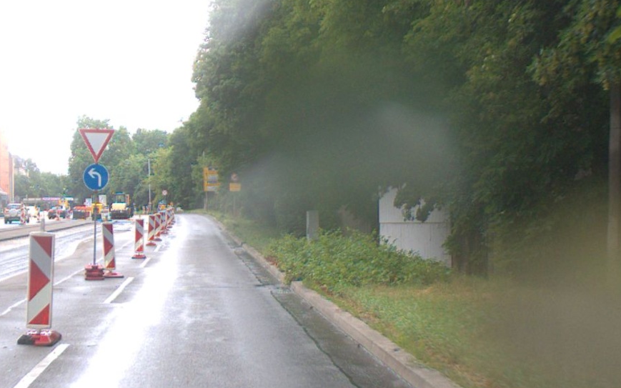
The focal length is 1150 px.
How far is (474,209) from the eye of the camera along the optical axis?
2586cm

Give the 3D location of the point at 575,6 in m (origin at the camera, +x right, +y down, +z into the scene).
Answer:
(3.45, -2.34, 15.41)

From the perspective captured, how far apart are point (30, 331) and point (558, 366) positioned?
655 cm

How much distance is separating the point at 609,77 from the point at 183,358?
6256mm

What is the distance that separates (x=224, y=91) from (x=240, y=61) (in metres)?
2.02

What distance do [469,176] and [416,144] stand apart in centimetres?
201

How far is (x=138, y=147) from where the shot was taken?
1043 inches

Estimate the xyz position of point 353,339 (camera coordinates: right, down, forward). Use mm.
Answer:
(561, 1813, 15167)

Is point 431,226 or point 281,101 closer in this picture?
point 431,226

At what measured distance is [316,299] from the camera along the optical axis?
1968 cm

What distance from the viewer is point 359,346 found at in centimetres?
1332

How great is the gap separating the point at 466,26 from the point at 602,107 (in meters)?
3.66

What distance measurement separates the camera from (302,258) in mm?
25133

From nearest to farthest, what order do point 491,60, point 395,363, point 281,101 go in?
point 395,363, point 491,60, point 281,101

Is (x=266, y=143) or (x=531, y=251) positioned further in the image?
(x=266, y=143)

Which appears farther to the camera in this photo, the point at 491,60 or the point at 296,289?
the point at 296,289

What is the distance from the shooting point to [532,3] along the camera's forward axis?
16.1 meters

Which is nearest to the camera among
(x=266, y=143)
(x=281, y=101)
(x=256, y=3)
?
(x=281, y=101)

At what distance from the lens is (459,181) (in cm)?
2532

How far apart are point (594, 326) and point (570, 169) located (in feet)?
32.2

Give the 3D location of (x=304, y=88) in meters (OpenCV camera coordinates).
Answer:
(-0.22, -3.47, 40.04)

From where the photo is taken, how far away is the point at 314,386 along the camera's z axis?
10.2 metres

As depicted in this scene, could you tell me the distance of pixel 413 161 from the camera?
25.3 m
